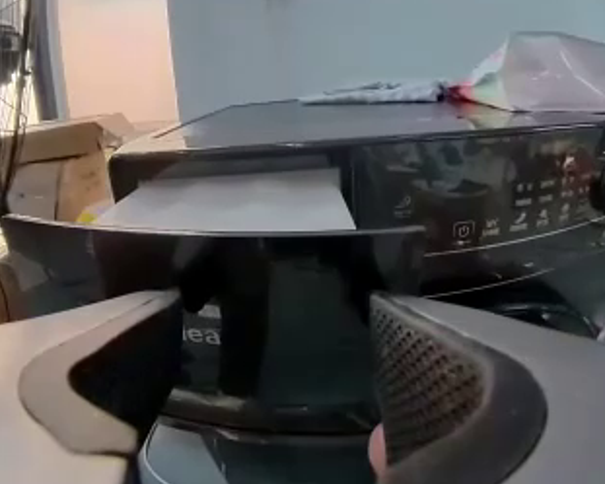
(1) What's the range from the camera to the spot at pixel column 248, row 292? (Unit: mm)
Solution: 110
(2) Give me the range from the camera to the black washing machine @ column 510, row 172. (Unit: mm)
Solution: 207
(3) Please tell me the depth of the spot at pixel column 197, row 240 as seen from the camera. (Unit: mm)
Solution: 101
(4) Which is farther away in this picture, the spot at pixel column 345, row 240 or the spot at pixel column 55, row 183?
Solution: spot at pixel column 55, row 183
(5) Checking: how far is the spot at pixel column 55, row 218 from my camera right now? (Unit: mm)
Solution: 878
(6) 300 millimetres — is the spot at pixel column 469, row 253 closer than that to the camera?
Solution: yes
(7) Estimate how far from the lens the spot at pixel column 216, row 26 is. (Unit: mm)
Solution: 753
